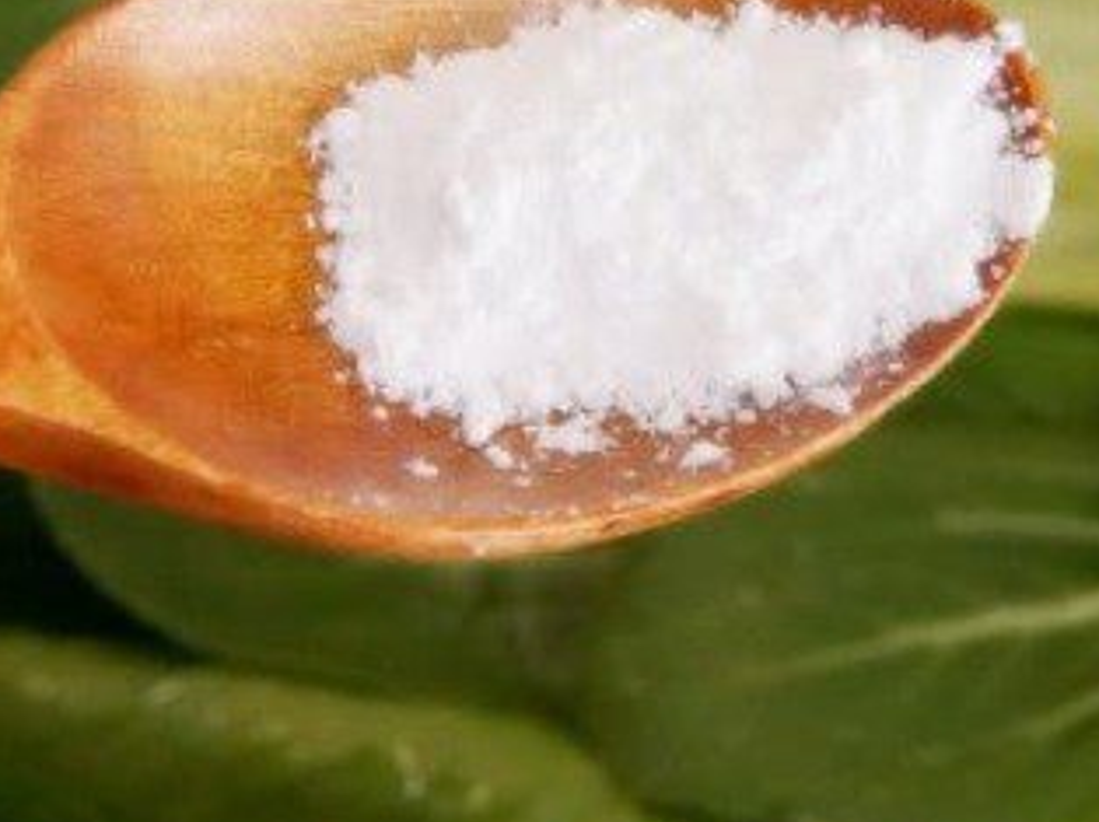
As far as I can tell, the white salt is 34.7 centimeters from the camera.
The spot at (180, 631) lies at roughly 38.9 centimeters from the camera.
From the lens, the spot at (460, 718) is about 38.9 centimeters away.
The distance separating the white salt at pixel (663, 215) and the spot at (180, 631) is roughly 6.4 centimeters.
The depth of the spot at (950, 138) is 35.1 centimeters.
The spot at (439, 138) is at a depth of 35.0 centimeters.
The spot at (460, 718) and the spot at (439, 138) sit about 5.8 centimeters from each other.
